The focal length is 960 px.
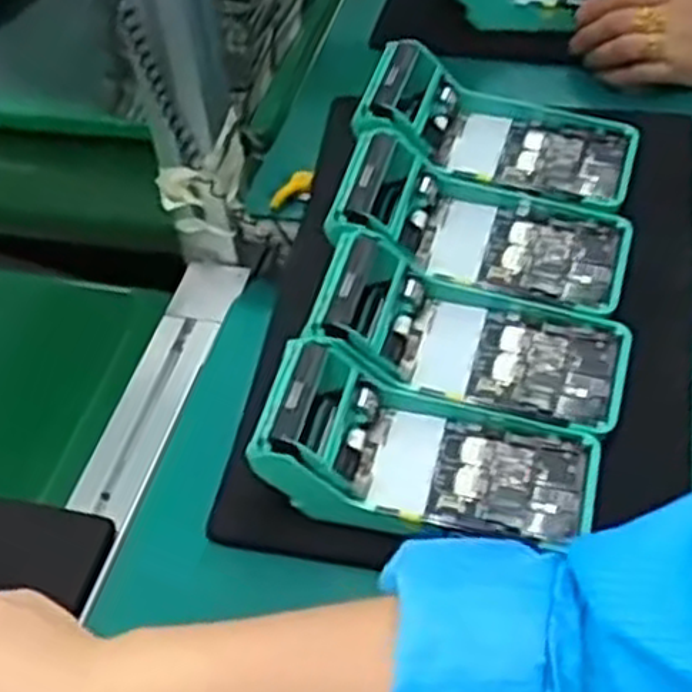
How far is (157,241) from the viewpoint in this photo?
2.315 ft

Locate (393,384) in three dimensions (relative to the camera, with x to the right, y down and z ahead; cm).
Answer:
(2.5, 2.1, 51.9)

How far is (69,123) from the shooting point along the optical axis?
721 millimetres

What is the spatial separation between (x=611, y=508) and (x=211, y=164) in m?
0.31

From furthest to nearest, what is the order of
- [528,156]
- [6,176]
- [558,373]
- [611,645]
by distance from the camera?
[6,176] > [528,156] > [558,373] > [611,645]

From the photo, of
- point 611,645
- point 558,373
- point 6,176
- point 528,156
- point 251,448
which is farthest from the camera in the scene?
point 6,176

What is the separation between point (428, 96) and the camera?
0.61m

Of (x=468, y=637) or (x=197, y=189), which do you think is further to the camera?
(x=197, y=189)

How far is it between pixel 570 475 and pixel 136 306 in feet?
1.05

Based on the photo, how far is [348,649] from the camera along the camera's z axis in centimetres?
39.7

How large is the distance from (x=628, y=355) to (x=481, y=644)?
21.9 centimetres

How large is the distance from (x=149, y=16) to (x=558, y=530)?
344mm

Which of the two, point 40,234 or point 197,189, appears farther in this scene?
point 40,234

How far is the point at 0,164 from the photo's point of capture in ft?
2.43

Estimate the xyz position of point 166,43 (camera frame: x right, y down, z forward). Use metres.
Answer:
(-0.099, -0.166, 0.533)

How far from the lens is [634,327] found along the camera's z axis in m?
0.54

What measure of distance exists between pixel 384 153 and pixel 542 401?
6.68 inches

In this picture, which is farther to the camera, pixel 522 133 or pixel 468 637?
pixel 522 133

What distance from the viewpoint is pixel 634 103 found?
2.111ft

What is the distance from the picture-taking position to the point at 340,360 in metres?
0.51

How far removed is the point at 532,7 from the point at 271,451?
0.44 metres

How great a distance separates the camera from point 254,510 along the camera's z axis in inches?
19.83

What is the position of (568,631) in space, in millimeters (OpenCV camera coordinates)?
(86, 110, 370)
